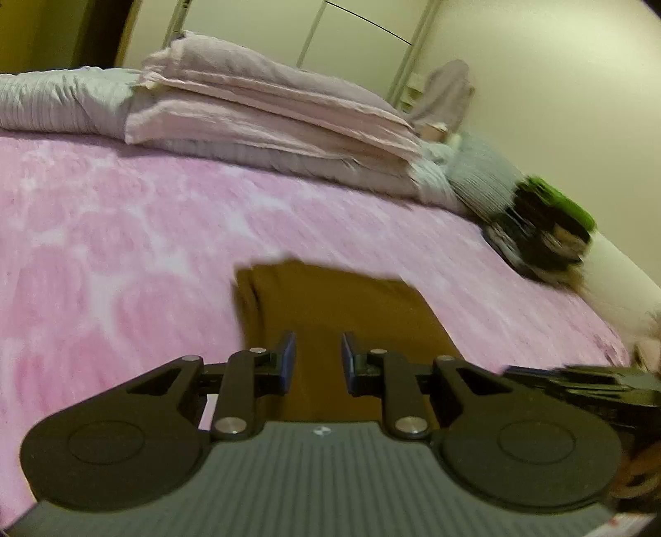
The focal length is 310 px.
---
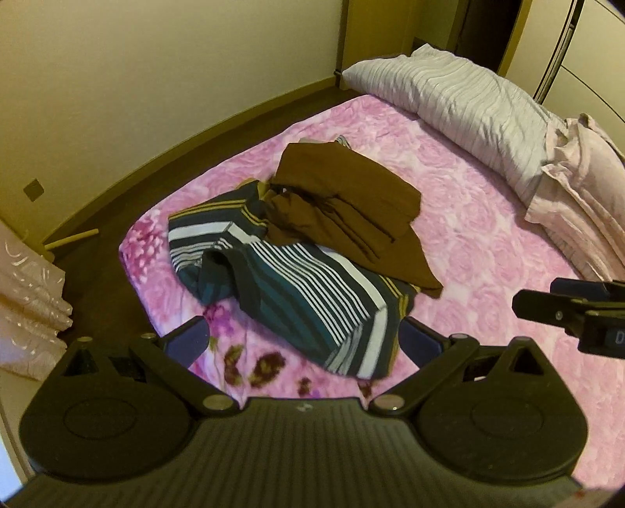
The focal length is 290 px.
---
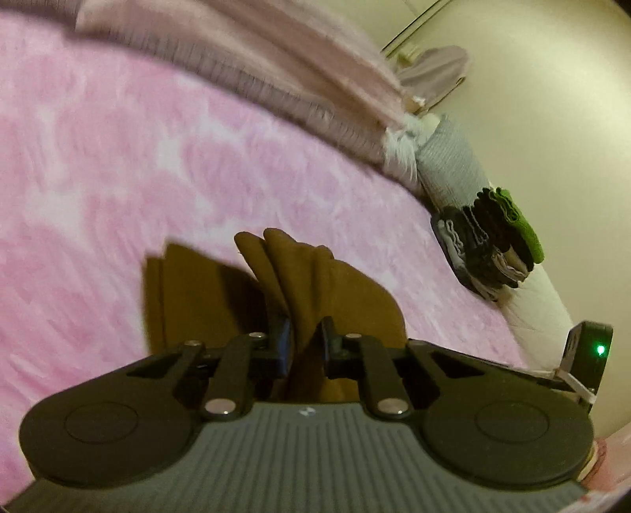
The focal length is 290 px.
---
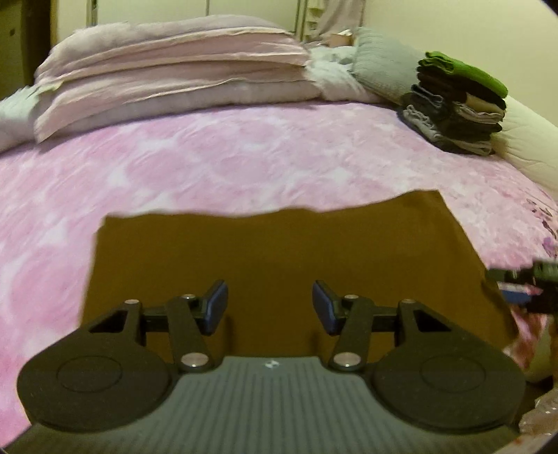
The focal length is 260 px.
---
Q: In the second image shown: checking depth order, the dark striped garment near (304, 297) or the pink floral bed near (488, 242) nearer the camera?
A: That would be the dark striped garment.
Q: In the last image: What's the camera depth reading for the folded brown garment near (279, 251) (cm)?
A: 23.4 cm, roughly.
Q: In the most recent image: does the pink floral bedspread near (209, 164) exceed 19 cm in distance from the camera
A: Yes.
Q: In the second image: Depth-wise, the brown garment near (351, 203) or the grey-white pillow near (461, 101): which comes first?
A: The brown garment.
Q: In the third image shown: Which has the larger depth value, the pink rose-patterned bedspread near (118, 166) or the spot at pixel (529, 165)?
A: The spot at pixel (529, 165) is more distant.
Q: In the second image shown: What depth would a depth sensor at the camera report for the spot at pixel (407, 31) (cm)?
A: Somewhere near 159.2 cm.
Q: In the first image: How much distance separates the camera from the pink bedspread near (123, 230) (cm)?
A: I'd say 33.0 cm.
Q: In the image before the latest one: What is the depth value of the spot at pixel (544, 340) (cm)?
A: Its depth is about 79.6 cm.
